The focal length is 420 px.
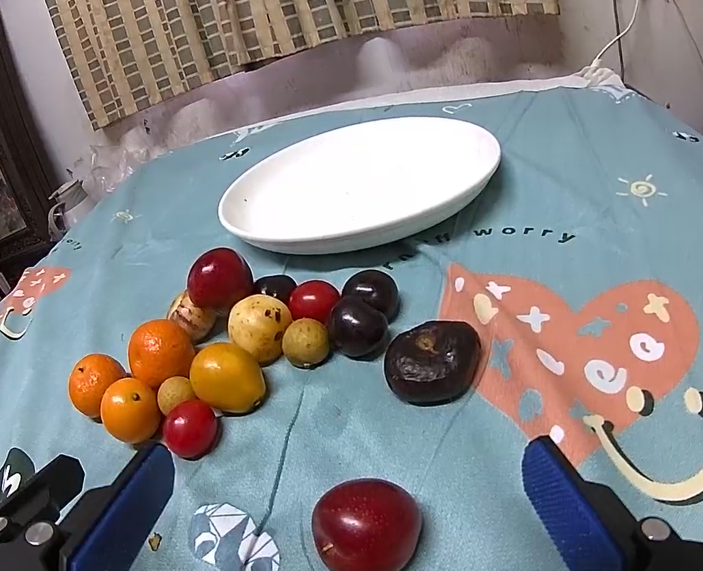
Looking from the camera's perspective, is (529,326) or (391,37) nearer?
(529,326)

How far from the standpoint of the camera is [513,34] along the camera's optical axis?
2.979ft

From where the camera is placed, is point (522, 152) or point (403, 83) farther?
point (403, 83)

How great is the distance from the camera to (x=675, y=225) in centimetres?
22.4

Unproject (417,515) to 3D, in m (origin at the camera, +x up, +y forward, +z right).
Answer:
(-0.079, 0.128, 0.023)

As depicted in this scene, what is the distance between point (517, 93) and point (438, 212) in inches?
14.44

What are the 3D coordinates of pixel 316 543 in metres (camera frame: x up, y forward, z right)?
(-0.092, 0.130, -0.013)

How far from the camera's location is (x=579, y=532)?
6.7 cm

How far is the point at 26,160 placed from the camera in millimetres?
1202

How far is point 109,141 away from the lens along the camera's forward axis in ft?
4.279

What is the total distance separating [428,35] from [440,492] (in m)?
1.121

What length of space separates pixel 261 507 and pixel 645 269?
24.5cm

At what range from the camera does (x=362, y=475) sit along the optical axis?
0.165m

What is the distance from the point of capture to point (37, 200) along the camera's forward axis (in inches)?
50.07

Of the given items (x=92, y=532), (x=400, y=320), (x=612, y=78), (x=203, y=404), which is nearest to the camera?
(x=92, y=532)

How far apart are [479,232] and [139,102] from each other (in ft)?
4.064

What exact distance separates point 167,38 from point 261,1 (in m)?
0.373

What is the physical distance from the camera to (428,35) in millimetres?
963

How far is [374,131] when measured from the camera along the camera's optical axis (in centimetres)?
45.4

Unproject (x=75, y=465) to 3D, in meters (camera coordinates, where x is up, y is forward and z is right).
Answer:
(-0.069, 0.130, -0.111)

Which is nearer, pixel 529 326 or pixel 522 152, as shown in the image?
pixel 529 326

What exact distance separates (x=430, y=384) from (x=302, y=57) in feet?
3.715

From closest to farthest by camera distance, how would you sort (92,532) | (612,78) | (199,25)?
1. (92,532)
2. (612,78)
3. (199,25)
